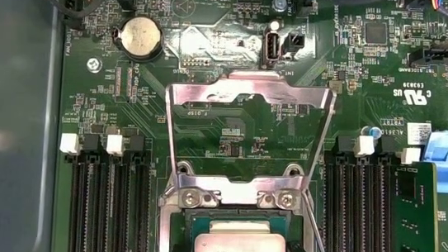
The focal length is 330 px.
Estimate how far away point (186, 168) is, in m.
0.162
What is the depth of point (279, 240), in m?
0.150
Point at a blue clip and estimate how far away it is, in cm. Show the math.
Location: (442, 146)
Opposite edges: (439, 192), (443, 131)
Apparent span = √((443 - 439)² + (192 - 131)²) = 61 px
Real span ≈ 3.0 cm
Depth = focal length · real span / apparent span = 330 · 3.0 / 61 = 16.2 cm
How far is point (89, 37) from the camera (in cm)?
16.7
